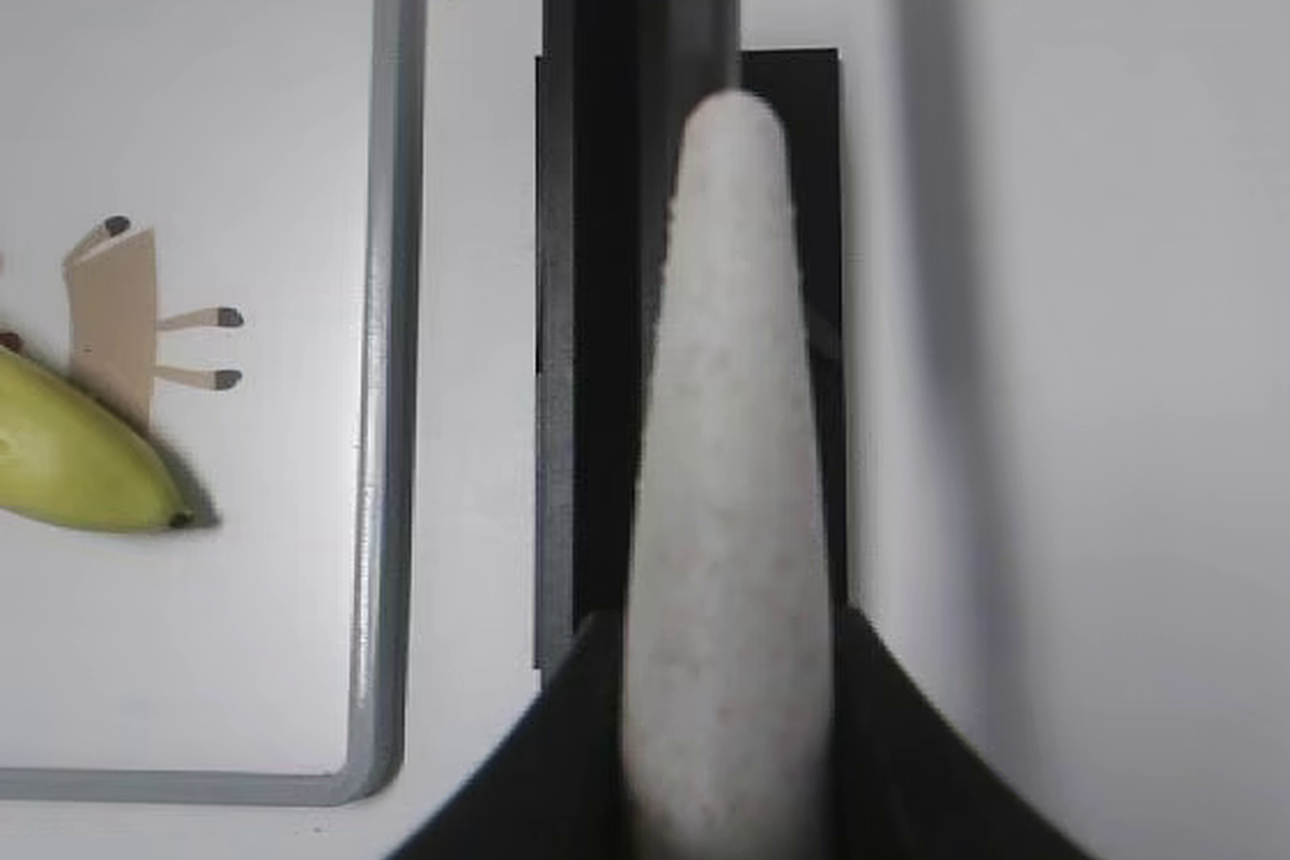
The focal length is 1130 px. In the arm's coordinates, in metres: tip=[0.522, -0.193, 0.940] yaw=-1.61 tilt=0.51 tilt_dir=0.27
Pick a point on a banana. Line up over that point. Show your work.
Banana: pixel (79, 470)
Going straight down, the gripper lands at: (729, 701)
Gap right in the picture ≈ -0.168 m
Gap up in the picture ≈ 0.033 m
Picture right, in the arm's axes = (cos(yaw), sin(yaw)) = (cos(-1.61), sin(-1.61)) = (-0.039, -0.999)
Picture up, in the arm's axes = (-sin(yaw), cos(yaw)) = (0.999, -0.039)
Move = gap right × picture right + gap up × picture up = -0.168 × (-0.039, -0.999) + 0.033 × (0.999, -0.039) = (0.040, 0.167) m
Target = tip + move = (0.522, -0.193) + (0.040, 0.167) = (0.562, -0.026) m
Length of the move = √(0.040² + 0.167²) = 0.172 m
Already lined up (within 0.02 m)? 0.172 ≥ 0.02, so no
